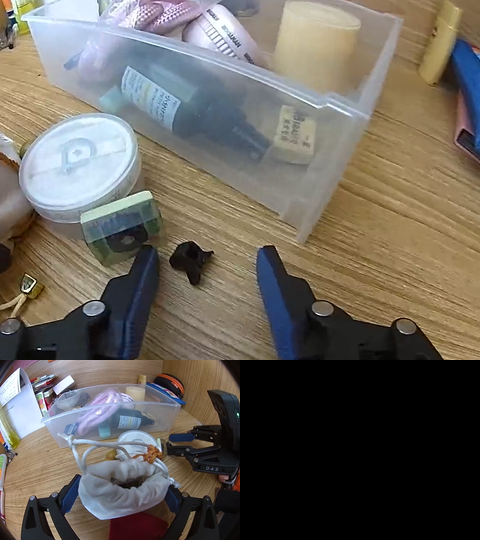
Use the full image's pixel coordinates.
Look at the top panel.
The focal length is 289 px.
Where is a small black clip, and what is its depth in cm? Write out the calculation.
Position in the image: (191, 255)
Endpoints: (173, 253), (203, 268)
Size in pixels = sqrt((203 - 173)^2 + (268 - 253)^2) = 34 px
Physical size ≈ 1.5 cm
Distance = focal length * physical size / size in pixels = 289 * 1.5 / 34 = 12.8 cm
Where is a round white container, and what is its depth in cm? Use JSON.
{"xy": [79, 163], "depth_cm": 13.0}
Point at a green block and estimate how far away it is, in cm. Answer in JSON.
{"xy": [121, 227], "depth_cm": 11.5}
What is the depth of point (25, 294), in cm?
11.1
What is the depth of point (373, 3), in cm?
24.9
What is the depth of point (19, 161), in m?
0.130
